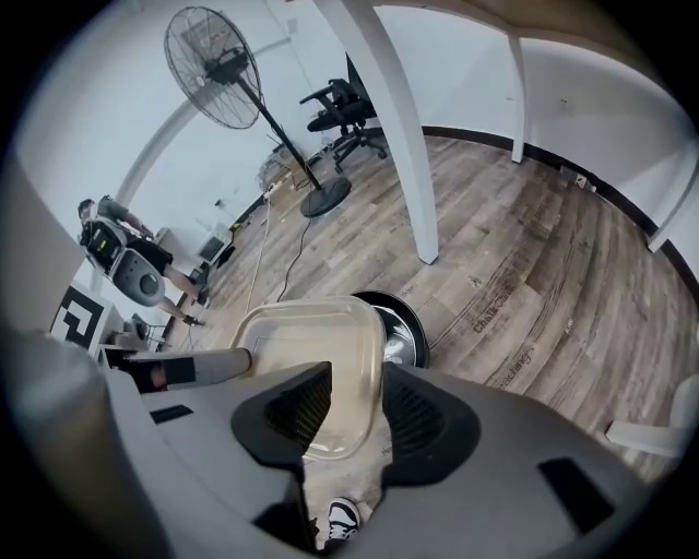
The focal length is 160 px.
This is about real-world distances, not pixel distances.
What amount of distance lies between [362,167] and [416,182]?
3.977ft

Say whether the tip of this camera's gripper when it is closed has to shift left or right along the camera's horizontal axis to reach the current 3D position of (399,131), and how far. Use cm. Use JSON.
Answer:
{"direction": "right", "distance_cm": 9.3}

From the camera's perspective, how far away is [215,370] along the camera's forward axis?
109mm

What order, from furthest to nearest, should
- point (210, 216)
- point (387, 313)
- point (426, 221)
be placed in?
1. point (210, 216)
2. point (426, 221)
3. point (387, 313)

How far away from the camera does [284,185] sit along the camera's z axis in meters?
1.664

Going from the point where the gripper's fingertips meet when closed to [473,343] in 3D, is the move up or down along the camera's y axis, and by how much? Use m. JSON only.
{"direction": "down", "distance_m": 0.122}

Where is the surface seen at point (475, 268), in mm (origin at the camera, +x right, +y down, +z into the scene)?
(445, -61, 515)

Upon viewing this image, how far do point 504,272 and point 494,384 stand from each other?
1.209ft

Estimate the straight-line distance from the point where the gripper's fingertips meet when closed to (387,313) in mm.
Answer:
246

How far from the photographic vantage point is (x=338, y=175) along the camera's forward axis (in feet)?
4.503

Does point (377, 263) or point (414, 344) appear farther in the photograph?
point (377, 263)

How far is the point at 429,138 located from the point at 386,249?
131.5 cm

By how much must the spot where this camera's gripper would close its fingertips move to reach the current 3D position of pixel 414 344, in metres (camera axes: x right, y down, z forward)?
(0.119, 0.052, 0.169)

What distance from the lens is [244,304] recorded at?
1048 millimetres

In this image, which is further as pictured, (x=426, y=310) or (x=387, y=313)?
(x=426, y=310)

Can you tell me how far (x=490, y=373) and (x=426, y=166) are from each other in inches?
22.29

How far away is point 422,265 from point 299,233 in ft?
2.825

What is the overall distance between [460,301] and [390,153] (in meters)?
1.372

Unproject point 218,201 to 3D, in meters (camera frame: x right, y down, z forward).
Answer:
(-1.698, -1.082, 1.709)

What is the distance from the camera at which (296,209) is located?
1.369 m

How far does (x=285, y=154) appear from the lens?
5.209 ft

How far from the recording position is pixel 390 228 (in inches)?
30.14

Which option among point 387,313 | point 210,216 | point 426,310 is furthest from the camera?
point 210,216

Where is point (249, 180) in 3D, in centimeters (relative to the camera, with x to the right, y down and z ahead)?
(-130.3, -135.0, 177.1)

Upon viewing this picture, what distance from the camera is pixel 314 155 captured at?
75.85 inches

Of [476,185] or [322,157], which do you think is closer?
[476,185]

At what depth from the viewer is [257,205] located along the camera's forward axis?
2009mm
